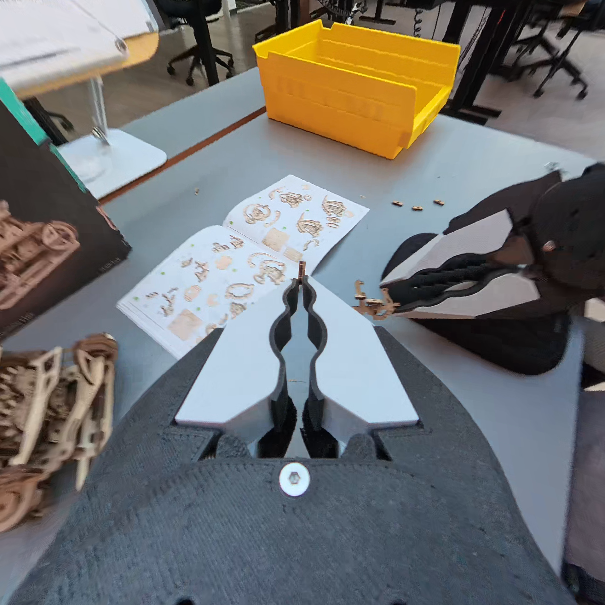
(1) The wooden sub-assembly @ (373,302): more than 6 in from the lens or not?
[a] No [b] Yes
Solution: b
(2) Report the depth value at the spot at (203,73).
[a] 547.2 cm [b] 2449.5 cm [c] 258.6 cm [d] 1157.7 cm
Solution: c
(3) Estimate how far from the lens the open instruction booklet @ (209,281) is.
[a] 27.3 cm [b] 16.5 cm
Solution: a
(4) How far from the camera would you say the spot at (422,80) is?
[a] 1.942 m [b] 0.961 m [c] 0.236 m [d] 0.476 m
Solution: d
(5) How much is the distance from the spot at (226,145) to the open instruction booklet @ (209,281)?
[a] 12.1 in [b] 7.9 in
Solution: a
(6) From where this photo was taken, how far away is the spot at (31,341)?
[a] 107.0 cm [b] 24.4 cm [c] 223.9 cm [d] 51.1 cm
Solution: b
